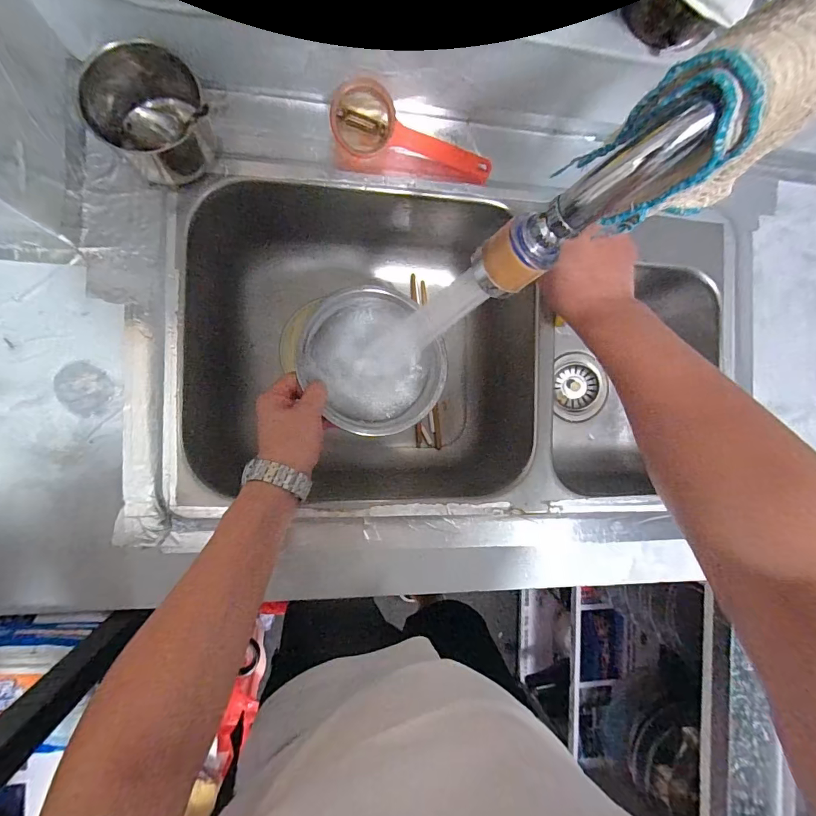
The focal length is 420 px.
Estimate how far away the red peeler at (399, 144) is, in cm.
47.0
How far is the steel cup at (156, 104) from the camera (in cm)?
41.7
